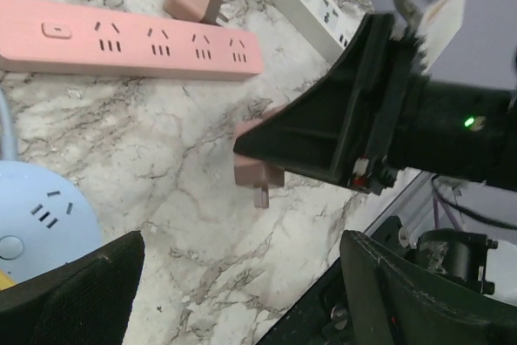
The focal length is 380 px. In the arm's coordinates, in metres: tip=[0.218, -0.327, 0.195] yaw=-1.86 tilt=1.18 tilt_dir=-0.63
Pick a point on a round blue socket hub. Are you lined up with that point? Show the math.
Round blue socket hub: at (3, 208)
Going straight down, the gripper lands at: (96, 250)
Error right in the picture ≈ -0.065 m
Error up in the picture ≈ 0.022 m
Picture right, in the arm's axes = (cos(yaw), sin(yaw)) = (cos(-1.86), sin(-1.86)) = (-0.285, -0.958)
Picture up, in the arm's axes = (-sin(yaw), cos(yaw)) = (0.958, -0.285)
Move = error right * picture right + error up * picture up = -0.065 * (-0.285, -0.958) + 0.022 * (0.958, -0.285) = (0.040, 0.056) m
Goal = tip + move = (0.218, -0.327) + (0.040, 0.056) = (0.258, -0.271) m
Length of the move = sqrt(0.040^2 + 0.056^2) = 0.069 m
Lined up (within 0.02 m)? 0.069 >= 0.02, so no
